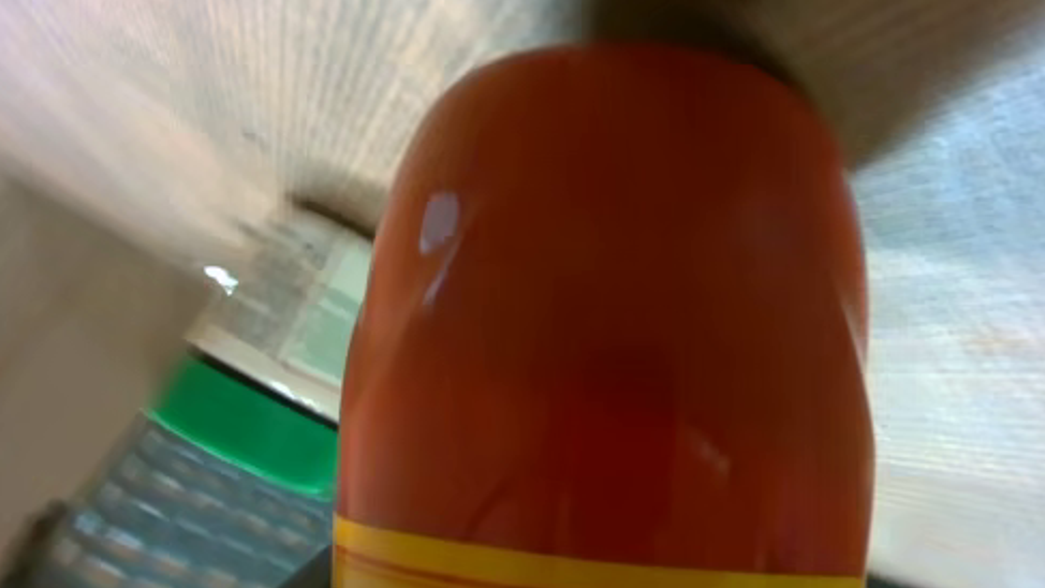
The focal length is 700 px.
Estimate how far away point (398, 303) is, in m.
0.07
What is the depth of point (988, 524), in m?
0.21
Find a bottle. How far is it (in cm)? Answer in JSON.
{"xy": [608, 430], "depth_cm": 6.1}
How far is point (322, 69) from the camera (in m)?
0.14
